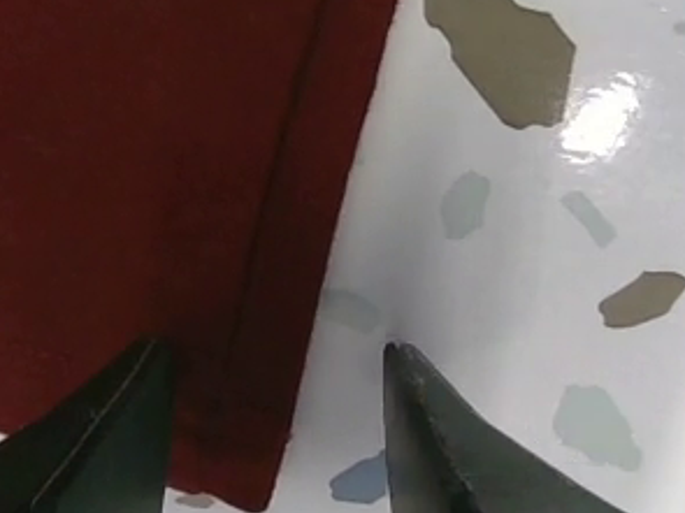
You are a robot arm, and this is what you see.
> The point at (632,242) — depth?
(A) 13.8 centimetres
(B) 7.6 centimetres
A
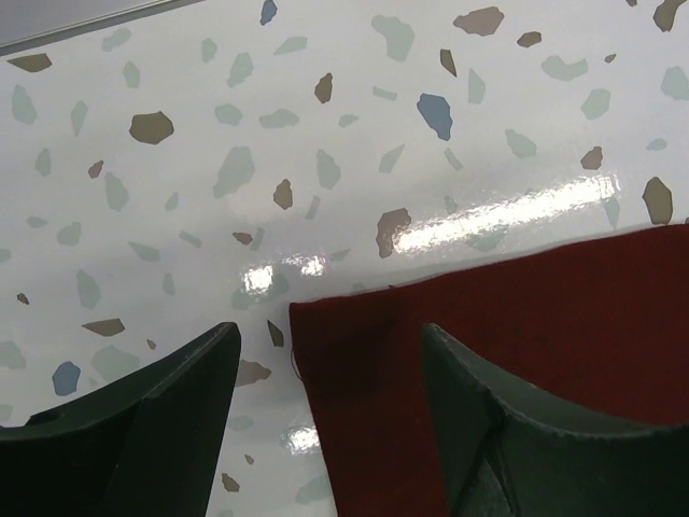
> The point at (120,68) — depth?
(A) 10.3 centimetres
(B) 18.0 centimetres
B
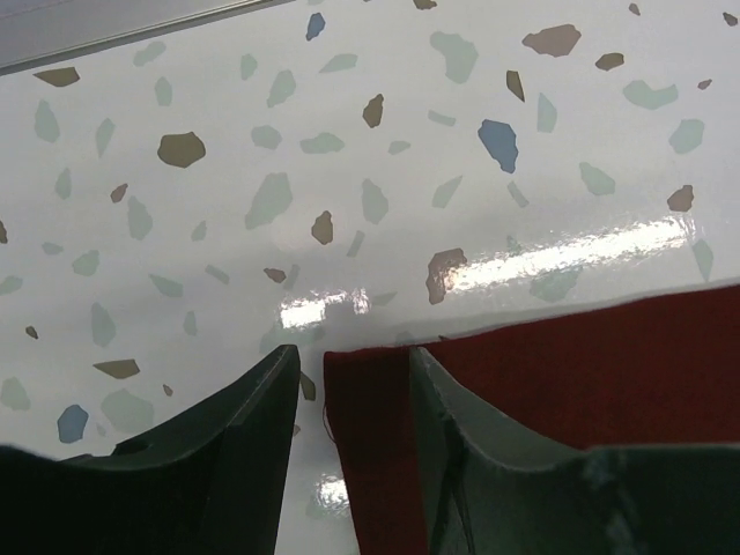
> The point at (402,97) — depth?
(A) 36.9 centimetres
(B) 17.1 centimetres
B
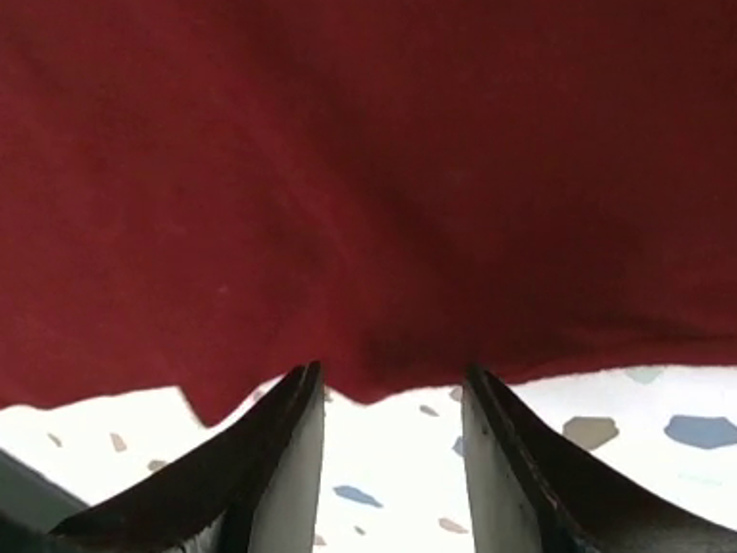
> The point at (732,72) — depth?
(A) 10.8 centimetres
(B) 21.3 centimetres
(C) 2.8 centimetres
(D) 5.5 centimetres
A
